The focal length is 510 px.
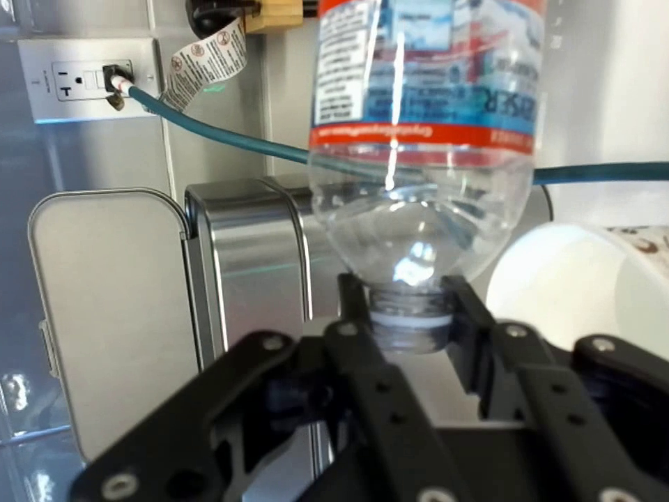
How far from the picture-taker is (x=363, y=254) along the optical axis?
0.504 ft

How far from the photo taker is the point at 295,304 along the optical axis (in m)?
0.271

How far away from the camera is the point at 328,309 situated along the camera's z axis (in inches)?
10.98

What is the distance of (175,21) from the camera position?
0.457m

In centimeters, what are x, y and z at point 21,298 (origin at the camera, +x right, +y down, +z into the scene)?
(-30.5, 4.7, 48.2)

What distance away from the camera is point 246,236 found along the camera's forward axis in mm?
265

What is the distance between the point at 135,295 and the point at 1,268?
208 millimetres

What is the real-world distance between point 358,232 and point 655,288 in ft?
0.275

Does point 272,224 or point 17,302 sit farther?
point 17,302

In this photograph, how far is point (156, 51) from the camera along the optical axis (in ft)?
1.497

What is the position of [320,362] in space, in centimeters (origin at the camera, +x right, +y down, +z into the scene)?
(-0.4, 2.7, 12.2)

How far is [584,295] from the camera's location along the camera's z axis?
171 millimetres

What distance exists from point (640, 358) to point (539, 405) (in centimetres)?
4.0

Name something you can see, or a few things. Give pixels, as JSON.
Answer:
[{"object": "clear plastic bottle", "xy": [421, 91]}]

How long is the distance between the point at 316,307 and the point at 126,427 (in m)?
0.214

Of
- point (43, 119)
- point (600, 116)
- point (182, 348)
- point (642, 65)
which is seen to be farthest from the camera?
point (43, 119)

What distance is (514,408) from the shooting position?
4.14 inches

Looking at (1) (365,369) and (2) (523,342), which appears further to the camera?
(2) (523,342)
